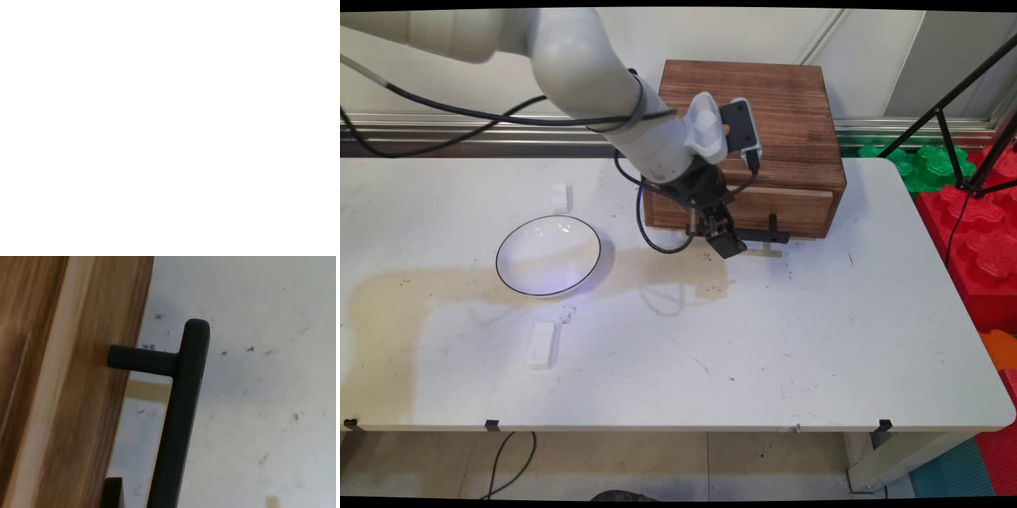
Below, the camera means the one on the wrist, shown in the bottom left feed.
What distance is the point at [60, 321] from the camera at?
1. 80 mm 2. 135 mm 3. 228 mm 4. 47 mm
3
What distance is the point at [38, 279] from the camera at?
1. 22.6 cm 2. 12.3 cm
1
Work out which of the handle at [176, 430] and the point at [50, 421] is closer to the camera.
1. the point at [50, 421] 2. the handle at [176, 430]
1
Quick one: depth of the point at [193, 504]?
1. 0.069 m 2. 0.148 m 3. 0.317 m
3
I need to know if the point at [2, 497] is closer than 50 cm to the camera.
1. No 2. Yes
2
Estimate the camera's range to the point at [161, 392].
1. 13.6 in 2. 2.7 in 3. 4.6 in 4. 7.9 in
1
